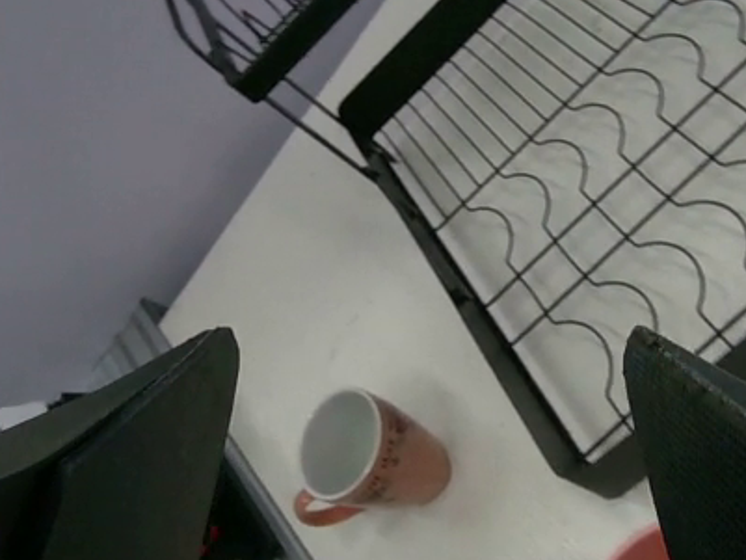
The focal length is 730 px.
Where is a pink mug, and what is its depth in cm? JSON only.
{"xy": [341, 462], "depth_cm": 46.3}
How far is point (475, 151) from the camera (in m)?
0.581
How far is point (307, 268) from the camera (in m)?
0.681
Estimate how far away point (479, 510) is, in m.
0.465
